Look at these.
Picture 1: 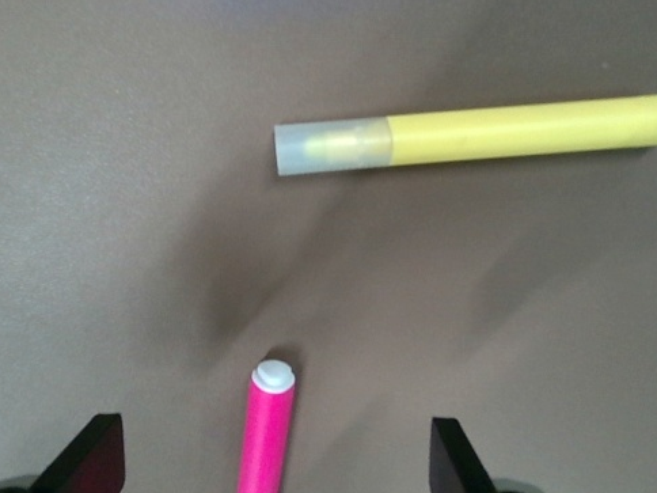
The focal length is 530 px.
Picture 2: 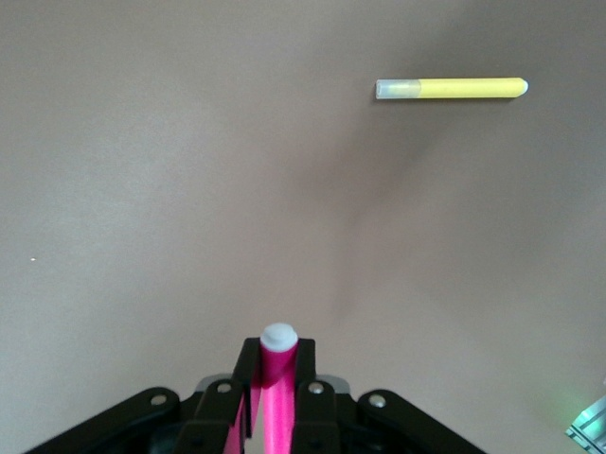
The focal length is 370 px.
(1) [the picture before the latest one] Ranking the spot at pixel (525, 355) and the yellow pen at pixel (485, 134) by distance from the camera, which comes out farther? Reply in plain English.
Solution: That's the spot at pixel (525, 355).
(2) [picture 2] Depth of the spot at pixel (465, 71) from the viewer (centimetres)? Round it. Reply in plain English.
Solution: 32 cm from the camera.
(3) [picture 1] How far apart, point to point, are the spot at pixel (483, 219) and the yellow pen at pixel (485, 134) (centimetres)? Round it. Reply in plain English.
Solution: It comes to 3 cm.
